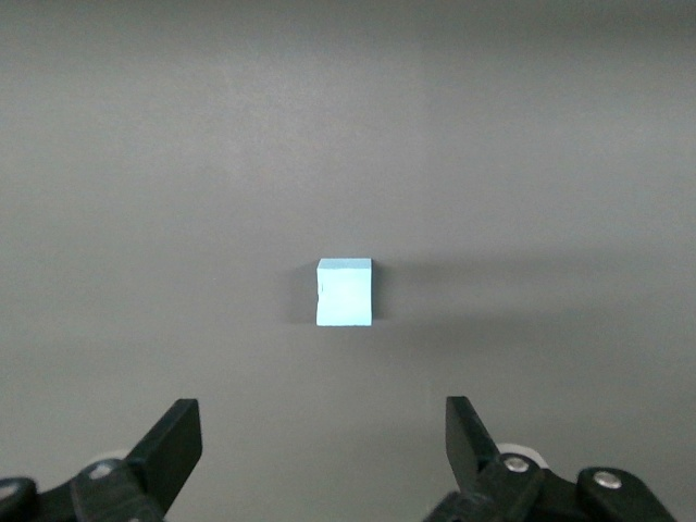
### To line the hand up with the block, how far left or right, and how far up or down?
Right by 2 mm / up by 26 mm.

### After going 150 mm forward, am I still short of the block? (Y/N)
Y.

